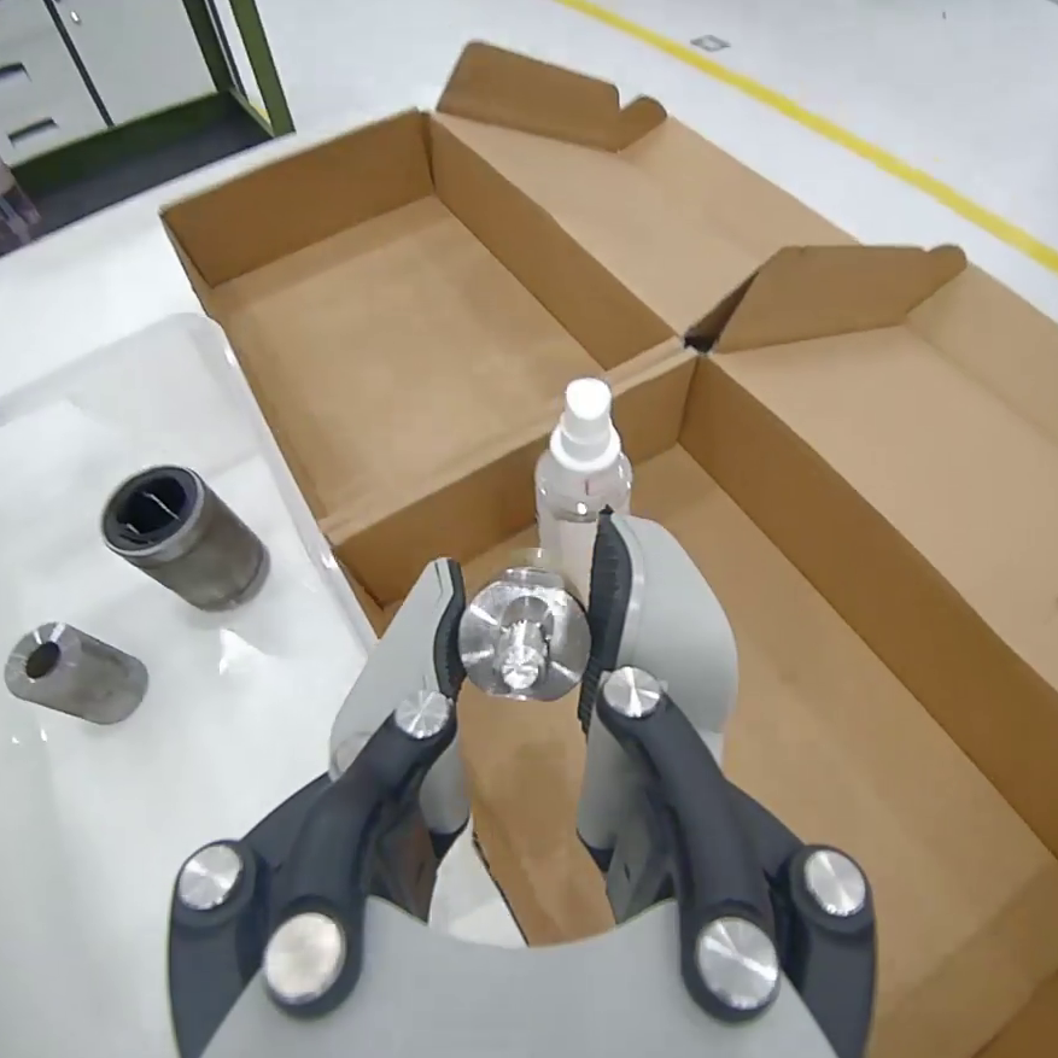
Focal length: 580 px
Is the dark cylindrical bearing at (199,535)'s width under 100 millimeters? (Y/N)
Y.
What is the distance between the camera and the dark cylindrical bearing at (199,535) (millimeters)? Roughly is fine.
273 millimeters.
